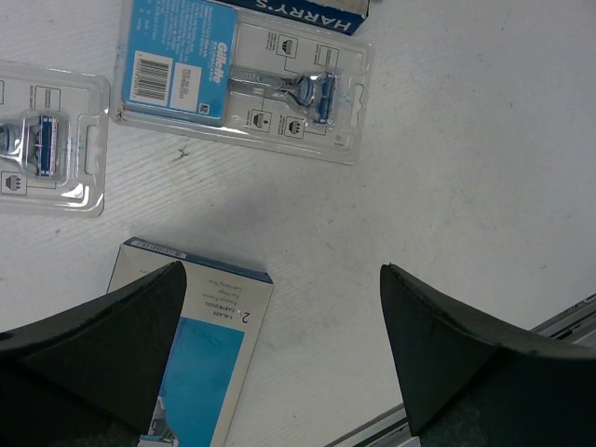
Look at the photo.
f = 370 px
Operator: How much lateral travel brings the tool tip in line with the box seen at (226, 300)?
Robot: Left 4.6 cm
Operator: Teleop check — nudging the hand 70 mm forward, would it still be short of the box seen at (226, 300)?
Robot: No
